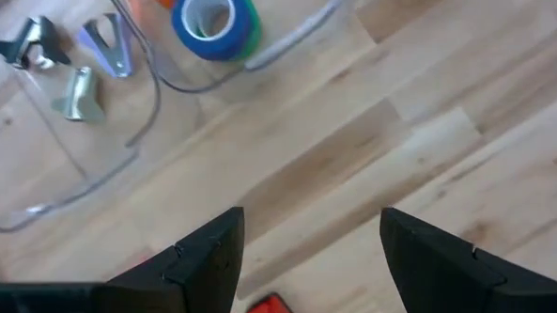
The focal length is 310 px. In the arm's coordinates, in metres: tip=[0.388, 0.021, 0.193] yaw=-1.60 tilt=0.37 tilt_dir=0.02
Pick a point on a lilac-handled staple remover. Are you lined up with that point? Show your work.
Lilac-handled staple remover: pixel (114, 57)
Where the gripper would land: (299, 196)
Error right in the image ≈ -0.184 m
Error up in the image ≈ 0.140 m
Image right, in the arm's axes = (cos(yaw), sin(yaw)) = (cos(-1.60), sin(-1.60)) = (-0.029, -1.000)
Image up, in the arm's axes = (-sin(yaw), cos(yaw)) = (1.000, -0.029)
Move = error right × image right + error up × image up = -0.184 × (-0.029, -1.000) + 0.140 × (1.000, -0.029) = (0.145, 0.180) m
Goal = tip + move = (0.388, 0.021) + (0.145, 0.180) = (0.533, 0.201) m
Distance to move = √(0.145² + 0.180²) = 0.231 m
Lined up (within 0.02 m)? 0.231 ≥ 0.02, so no
